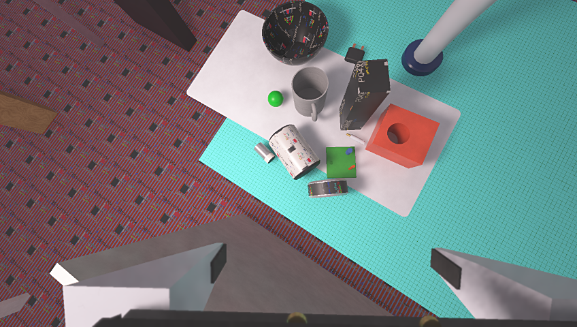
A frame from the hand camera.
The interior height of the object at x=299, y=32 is 7.7 cm.
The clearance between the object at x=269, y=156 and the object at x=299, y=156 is 1.0 cm.
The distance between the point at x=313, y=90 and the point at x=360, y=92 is 22.7 cm.
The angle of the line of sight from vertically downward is 10°.
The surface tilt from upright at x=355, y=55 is 90°.
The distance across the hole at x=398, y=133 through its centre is 4.6 cm.
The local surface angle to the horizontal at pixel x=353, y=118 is 90°.
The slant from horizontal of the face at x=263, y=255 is 90°.
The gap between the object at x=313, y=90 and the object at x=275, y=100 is 2.6 cm.
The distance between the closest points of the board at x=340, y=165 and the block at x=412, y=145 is 2.5 cm.
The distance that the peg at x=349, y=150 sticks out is 2.5 cm.
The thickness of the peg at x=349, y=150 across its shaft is 1.2 cm.
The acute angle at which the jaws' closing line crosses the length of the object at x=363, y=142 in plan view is 29°.
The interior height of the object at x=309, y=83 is 8.7 cm.
